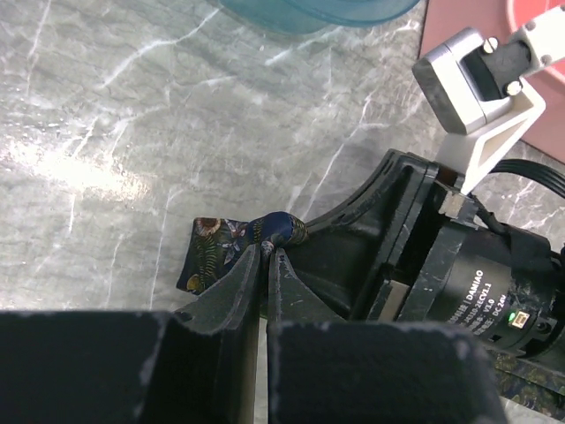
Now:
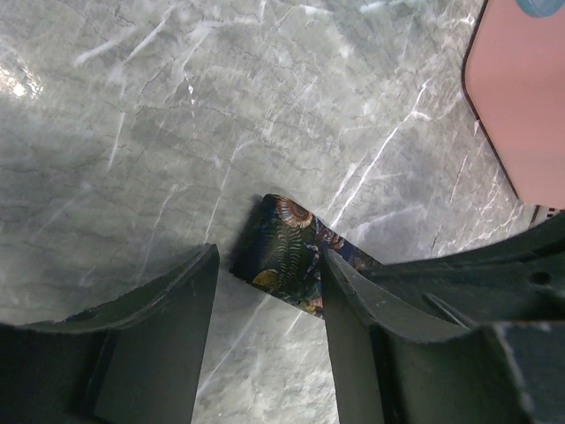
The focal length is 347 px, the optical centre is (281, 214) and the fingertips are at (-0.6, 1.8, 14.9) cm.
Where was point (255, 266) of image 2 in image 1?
[186, 277]
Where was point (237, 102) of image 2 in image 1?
[161, 165]
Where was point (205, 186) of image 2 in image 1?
[147, 231]
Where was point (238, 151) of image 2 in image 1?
[171, 200]
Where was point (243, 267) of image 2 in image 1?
[181, 281]
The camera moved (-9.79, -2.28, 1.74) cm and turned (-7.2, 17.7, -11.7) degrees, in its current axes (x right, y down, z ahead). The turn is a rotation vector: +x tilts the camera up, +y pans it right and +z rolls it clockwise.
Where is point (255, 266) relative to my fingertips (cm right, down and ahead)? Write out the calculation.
Same point in image 1: (186, 277)
Lens distortion: small
Corrected for the turn = (186, 277) rotated by (7.2, -17.7, 11.7) degrees = (50, 204)
Parallax in x = 50 - 255 = -205 px
Pixels from centre = 50 - 281 = -231 px
Depth = (focal length * move right - pixels from centre * move ahead) / parallax = (347 * (-9.79) - (-231) * 1.74) / (-205) = (-3397.13 - (-401.94)) / (-205) = -2995.19 / (-205) = 14.6 cm
Right of the camera = (x - centre x) * depth / focal length = (255 - 281) * 14.6 / 347 = -1.1 cm
Down from the camera = (y - centre y) * depth / focal length = (266 - 214) * 14.6 / 347 = 2.2 cm
From the fingertips = (right, down, depth) - fingertips = (-1.1, 2.2, 14.6) - (-0.6, 1.8, 14.9) = (-0.5, 0.4, -0.3) cm
Would the fingertips close on that exact spot? yes
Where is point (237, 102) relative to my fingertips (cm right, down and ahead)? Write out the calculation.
Same point in image 1: (161, 165)
Lens distortion: small
Corrected for the turn = (161, 165) rotated by (7.2, -17.7, 11.7) degrees = (37, 65)
Parallax in x = 37 - 237 = -200 px
Pixels from centre = 37 - 281 = -244 px
Depth = (focal length * move right - pixels from centre * move ahead) / parallax = (347 * (-9.79) - (-244) * 1.74) / (-200) = (-3397.13 - (-424.56)) / (-200) = -2972.57 / (-200) = 14.9 cm
Right of the camera = (x - centre x) * depth / focal length = (237 - 281) * 14.9 / 347 = -1.9 cm
Down from the camera = (y - centre y) * depth / focal length = (102 - 214) * 14.9 / 347 = -4.8 cm
From the fingertips = (right, down, depth) - fingertips = (-1.9, -4.8, 14.9) - (-0.6, 1.8, 14.9) = (-1.3, -6.6, 0.0) cm
Would the fingertips close on that exact spot? no
